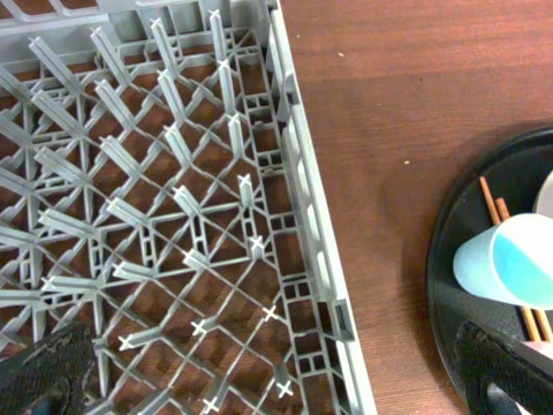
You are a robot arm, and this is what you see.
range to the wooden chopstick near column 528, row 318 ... 14.4 inches
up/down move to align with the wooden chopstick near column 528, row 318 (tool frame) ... down by 7.3 inches
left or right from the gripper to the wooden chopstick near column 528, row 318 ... right
